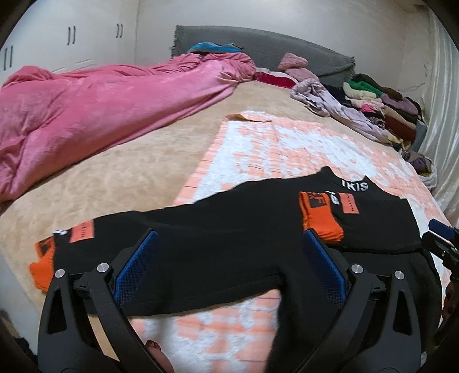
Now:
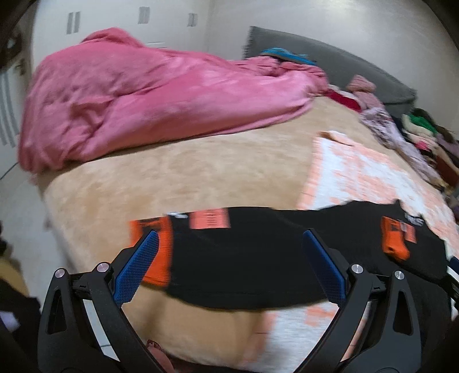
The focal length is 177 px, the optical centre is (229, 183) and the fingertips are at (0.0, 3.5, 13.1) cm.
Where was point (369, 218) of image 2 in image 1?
[278, 198]
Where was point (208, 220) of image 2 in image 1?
[81, 233]
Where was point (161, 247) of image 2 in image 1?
[49, 262]
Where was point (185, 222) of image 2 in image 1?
[64, 238]
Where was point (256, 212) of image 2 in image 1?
[119, 218]
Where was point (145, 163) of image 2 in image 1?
[52, 190]
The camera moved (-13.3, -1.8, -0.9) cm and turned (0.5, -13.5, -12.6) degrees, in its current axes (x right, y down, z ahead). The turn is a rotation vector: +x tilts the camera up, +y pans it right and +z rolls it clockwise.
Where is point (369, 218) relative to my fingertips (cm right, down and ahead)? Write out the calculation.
Same point in image 1: (278, 198)
Lens distortion: too large to triangulate
Estimated depth ≈ 23.3 cm
Right of the camera ≈ 24.6 cm
Down from the camera ≈ 6.3 cm
Offset = (right, down, depth) - fingertips = (24.6, 6.3, 23.3) - (0.0, 3.5, 13.1) = (24.6, 2.8, 10.2) cm
Is that point where the fingertips would close? no
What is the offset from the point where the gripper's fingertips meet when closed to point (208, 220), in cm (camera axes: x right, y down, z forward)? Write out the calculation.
Same point in image 1: (81, 233)
Lens distortion: too large to triangulate
Estimated depth ≈ 21.4 cm
Right of the camera = (x - centre x) · depth / focal length = (208 - 229) · 21.4 / 177 = -2.5 cm
Down from the camera = (y - centre y) · depth / focal length = (220 - 183) · 21.4 / 177 = 4.5 cm
Offset = (right, down, depth) - fingertips = (-2.5, 4.5, 21.4) - (0.0, 3.5, 13.1) = (-2.5, 1.0, 8.3) cm
Is that point where the fingertips would close? no
